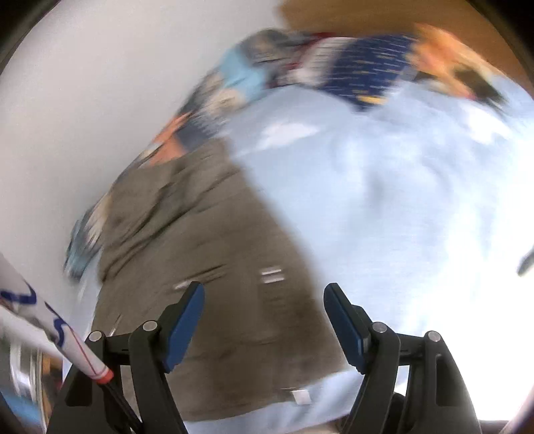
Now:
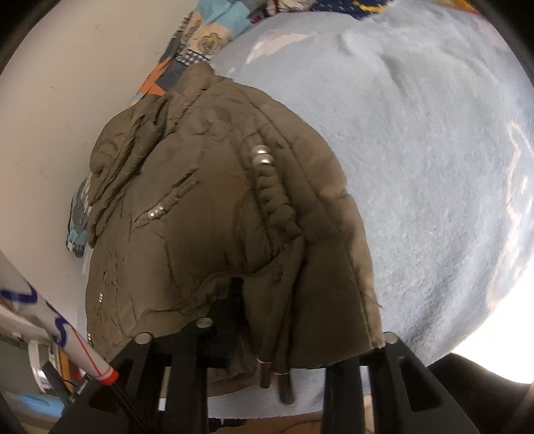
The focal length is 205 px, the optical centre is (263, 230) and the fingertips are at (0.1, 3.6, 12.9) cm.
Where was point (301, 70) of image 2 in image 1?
[303, 180]
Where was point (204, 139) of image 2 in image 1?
[225, 243]
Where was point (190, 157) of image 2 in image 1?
[213, 252]
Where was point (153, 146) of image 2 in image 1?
[173, 219]
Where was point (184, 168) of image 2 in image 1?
[208, 259]
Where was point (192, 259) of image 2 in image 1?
[216, 333]
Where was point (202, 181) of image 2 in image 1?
[224, 276]
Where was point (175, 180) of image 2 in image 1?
[201, 267]
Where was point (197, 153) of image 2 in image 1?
[219, 252]
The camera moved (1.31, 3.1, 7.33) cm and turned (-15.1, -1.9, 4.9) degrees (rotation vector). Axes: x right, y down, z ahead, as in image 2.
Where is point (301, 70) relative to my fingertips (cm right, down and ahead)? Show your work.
Match in image 1: (303, 180)
Lens distortion: too large to triangulate
Depth by eye ≈ 17.3 cm
Right of the camera ≈ 4.2 cm
Down from the camera ≈ -17.6 cm
Offset = (right, down, depth) − fingertips = (4.2, -17.6, 17.3) − (0.1, 3.6, 12.9) = (4.1, -21.2, 4.4) cm
Between the fingers? no
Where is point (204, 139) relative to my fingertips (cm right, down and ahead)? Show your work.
Match in image 1: (225, 243)
Lens distortion: too large to triangulate
Depth by eye ≈ 15.0 cm
Right of the camera ≈ -4.8 cm
Down from the camera ≈ -7.3 cm
Offset = (right, down, depth) − fingertips = (-4.8, -7.3, 15.0) − (0.1, 3.6, 12.9) = (-4.9, -10.9, 2.1) cm
Between the fingers? no
